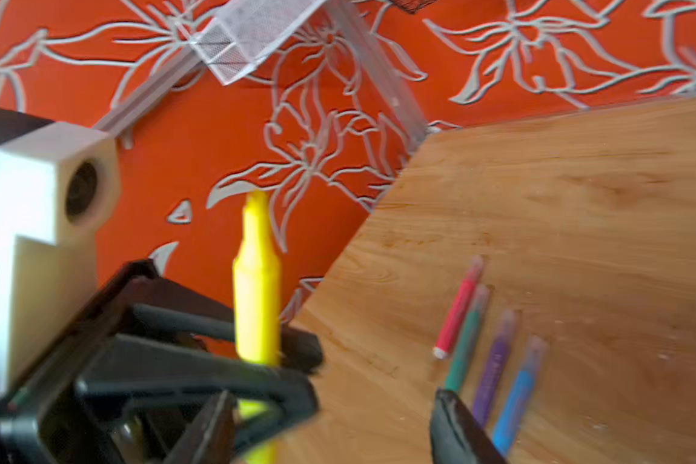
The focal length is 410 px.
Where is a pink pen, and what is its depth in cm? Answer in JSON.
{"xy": [453, 321], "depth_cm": 47.8}
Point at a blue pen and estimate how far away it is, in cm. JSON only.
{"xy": [506, 430], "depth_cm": 36.1}
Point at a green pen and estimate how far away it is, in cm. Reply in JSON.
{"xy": [461, 357], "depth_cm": 43.9}
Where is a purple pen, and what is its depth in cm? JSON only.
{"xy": [498, 357], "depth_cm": 41.4}
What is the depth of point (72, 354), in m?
0.148
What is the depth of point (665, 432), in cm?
29.7
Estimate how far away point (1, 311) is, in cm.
13.2
